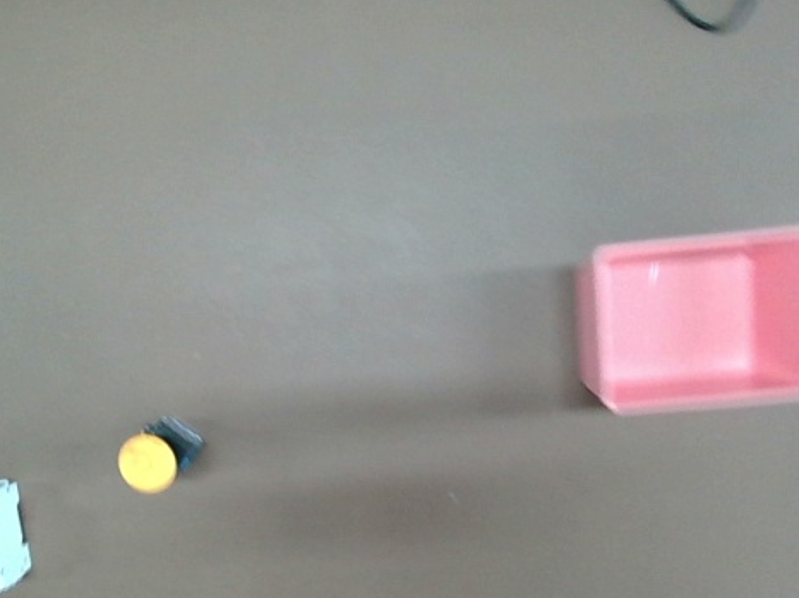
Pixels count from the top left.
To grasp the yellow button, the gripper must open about 39 mm.
